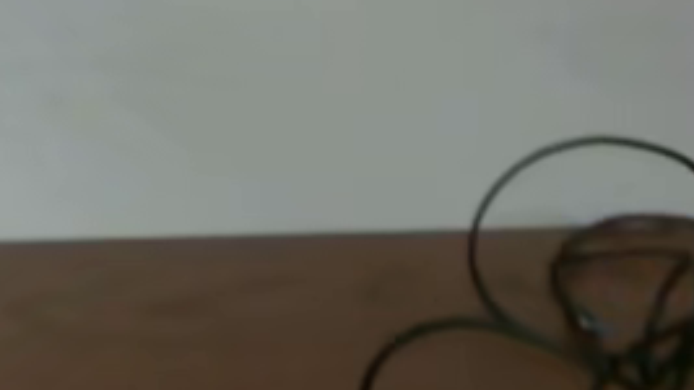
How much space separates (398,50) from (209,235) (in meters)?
0.199

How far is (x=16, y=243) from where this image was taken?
64.6 cm

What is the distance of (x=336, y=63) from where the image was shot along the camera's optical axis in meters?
0.595

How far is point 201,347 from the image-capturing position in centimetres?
50.1

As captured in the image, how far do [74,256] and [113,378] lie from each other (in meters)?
0.172

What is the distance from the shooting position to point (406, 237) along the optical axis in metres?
0.629

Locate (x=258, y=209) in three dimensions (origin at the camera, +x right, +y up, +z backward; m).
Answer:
(-0.068, -0.011, -0.637)

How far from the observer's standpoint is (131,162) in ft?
2.046

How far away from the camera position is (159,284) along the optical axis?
576 mm

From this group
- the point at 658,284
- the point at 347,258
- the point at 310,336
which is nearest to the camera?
the point at 310,336

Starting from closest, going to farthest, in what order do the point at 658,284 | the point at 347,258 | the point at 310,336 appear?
1. the point at 310,336
2. the point at 658,284
3. the point at 347,258

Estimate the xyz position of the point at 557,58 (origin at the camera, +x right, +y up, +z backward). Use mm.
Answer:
(141, 92, -595)

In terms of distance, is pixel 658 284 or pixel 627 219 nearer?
pixel 658 284

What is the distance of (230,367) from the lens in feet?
1.574

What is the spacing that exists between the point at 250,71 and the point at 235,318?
17.8 centimetres

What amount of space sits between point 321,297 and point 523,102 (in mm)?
199

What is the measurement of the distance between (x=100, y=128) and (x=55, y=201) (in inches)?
2.85

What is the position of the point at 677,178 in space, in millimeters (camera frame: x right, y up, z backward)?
(233, 11, -628)

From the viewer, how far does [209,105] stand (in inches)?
23.89

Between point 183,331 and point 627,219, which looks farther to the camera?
point 627,219

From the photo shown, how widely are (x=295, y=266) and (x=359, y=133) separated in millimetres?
107

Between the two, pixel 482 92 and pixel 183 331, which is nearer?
pixel 183 331

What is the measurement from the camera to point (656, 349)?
48.7cm
